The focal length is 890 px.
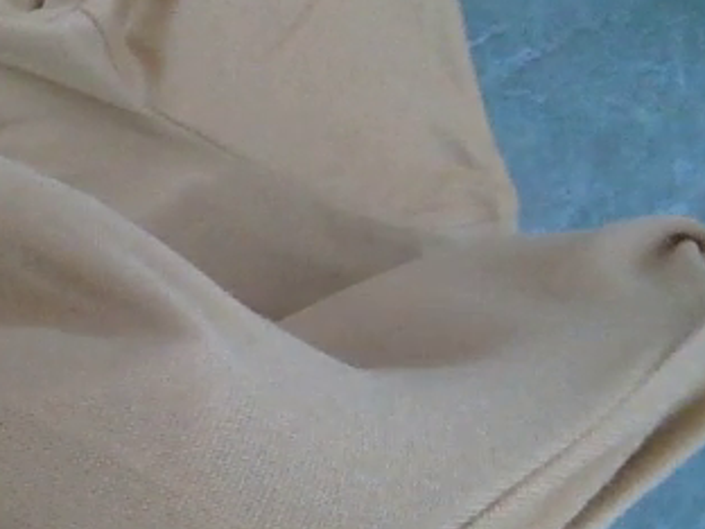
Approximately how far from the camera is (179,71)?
0.728 feet

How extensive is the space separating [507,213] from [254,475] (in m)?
0.254

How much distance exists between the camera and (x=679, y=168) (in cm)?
43.3

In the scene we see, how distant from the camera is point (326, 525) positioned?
0.073 metres

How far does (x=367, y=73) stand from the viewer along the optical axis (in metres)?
0.275

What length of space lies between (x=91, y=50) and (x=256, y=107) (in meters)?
0.054

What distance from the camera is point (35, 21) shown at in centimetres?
18.8

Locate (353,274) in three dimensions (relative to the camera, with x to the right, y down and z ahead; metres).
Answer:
(0.000, 0.003, 0.258)

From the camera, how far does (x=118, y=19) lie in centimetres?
20.8

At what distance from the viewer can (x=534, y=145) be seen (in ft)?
1.132

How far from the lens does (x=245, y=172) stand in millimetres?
236

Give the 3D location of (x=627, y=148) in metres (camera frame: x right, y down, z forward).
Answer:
(0.111, -0.046, 0.397)

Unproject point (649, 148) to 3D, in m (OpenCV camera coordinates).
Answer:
(0.124, -0.048, 0.412)

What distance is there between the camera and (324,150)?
0.852ft

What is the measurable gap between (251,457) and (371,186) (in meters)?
0.202

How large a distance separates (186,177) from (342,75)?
2.64 inches
